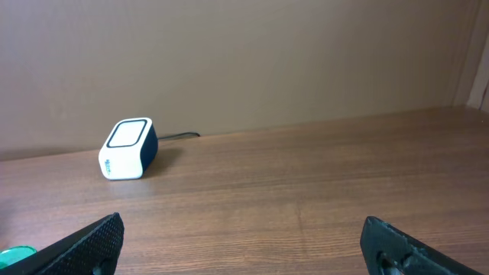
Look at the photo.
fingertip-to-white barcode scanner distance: 0.444 m
